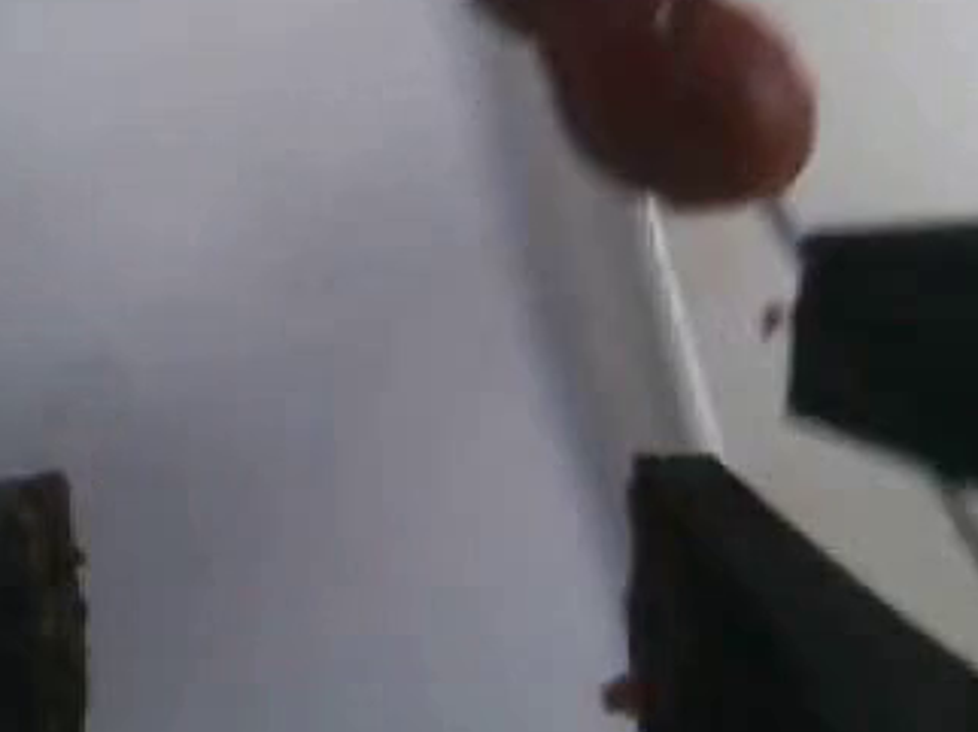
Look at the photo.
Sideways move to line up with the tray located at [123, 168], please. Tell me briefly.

3.2 centimeters left, approximately.

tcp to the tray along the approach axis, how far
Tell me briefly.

That'd be 10.7 centimeters.

